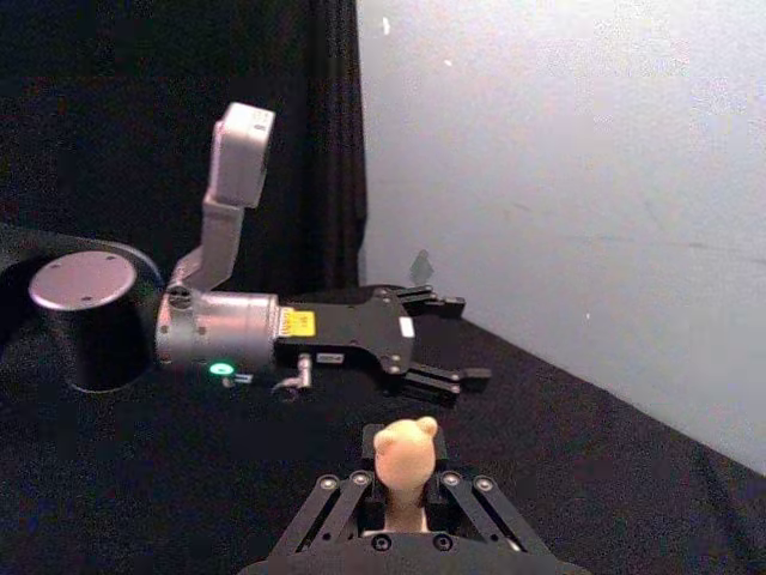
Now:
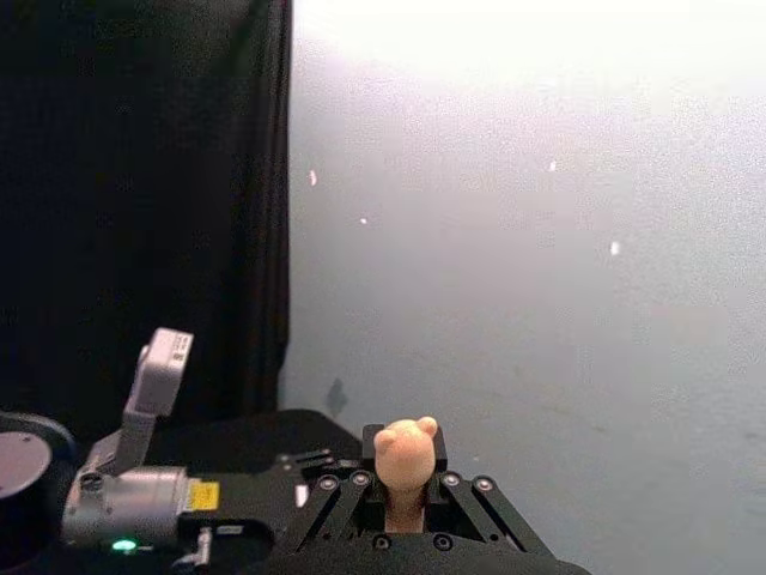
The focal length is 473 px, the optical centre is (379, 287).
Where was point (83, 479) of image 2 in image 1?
[170, 294]
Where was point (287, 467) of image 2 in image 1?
[387, 301]
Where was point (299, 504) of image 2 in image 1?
[406, 335]
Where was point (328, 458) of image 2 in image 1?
[431, 294]
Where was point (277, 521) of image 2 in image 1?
[381, 349]
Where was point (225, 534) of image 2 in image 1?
[326, 363]
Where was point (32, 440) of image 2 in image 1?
[117, 259]
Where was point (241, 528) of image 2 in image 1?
[342, 357]
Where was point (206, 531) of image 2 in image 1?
[305, 357]
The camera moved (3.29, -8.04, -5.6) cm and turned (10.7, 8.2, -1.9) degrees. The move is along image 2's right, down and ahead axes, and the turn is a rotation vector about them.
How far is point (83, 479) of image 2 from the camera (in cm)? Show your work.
Match in image 1: (170, 294)
Lens distortion: small
Without the rotation = (170, 294) rotated by (-10.7, -8.2, 1.9) degrees = (76, 379)
Shift in y = 379 − 479 = -100 px
Pixels from centre = 379 − 287 = 92 px
Depth = (focal length × move down − pixels from centre × move ahead) ÷ shift = (473 × (-8.04) − 92 × (-5.6)) ÷ (-100) = (-3802.92 − (-515.2)) ÷ (-100) = -3287.72 ÷ (-100) = 32.9 cm
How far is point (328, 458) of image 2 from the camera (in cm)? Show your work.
Match in image 1: (431, 294)
Lens distortion: small
Without the rotation = (431, 294) rotated by (-10.7, -8.2, 1.9) degrees = (362, 384)
Shift in y = 384 − 458 = -74 px
Pixels from centre = 384 − 287 = 97 px
Depth = (focal length × move down − pixels from centre × move ahead) ÷ shift = (473 × (-8.04) − 97 × (-5.6)) ÷ (-74) = (-3802.92 − (-543.2)) ÷ (-74) = -3259.72 ÷ (-74) = 44.1 cm
